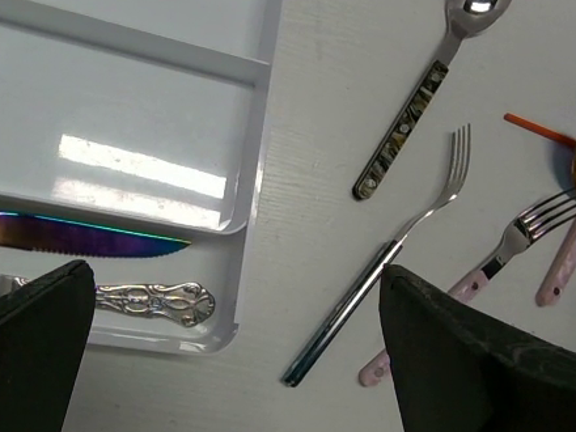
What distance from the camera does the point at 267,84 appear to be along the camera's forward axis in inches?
11.56

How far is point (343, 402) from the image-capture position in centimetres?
33.5

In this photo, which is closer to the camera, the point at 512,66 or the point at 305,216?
the point at 305,216

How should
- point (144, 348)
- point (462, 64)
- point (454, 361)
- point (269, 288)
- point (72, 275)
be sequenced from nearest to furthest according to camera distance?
point (454, 361) → point (72, 275) → point (144, 348) → point (269, 288) → point (462, 64)

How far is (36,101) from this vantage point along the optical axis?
280mm

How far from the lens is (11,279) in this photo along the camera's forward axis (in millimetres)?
269

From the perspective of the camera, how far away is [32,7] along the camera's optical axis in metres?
0.27

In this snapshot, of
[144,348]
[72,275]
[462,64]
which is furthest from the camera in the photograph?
[462,64]

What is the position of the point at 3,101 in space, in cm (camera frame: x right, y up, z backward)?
(-15.8, 6.4, -27.4)

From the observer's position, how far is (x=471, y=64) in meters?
0.39

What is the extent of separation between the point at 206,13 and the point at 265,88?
6.8 cm

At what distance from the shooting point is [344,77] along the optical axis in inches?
13.89

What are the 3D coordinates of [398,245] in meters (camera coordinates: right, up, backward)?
(0.073, -0.019, -0.346)

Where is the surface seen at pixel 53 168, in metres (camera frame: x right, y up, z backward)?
(-0.133, 0.027, -0.281)

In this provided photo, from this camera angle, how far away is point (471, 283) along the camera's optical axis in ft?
1.20

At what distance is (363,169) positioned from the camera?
0.35m

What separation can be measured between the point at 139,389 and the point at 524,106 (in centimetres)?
34.3

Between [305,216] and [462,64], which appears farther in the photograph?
[462,64]

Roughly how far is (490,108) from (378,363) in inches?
8.12

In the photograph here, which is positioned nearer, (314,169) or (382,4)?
(314,169)

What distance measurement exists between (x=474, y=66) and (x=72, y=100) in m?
0.29

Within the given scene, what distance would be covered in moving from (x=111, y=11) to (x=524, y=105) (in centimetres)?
30.7

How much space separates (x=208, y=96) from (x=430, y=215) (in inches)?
6.82
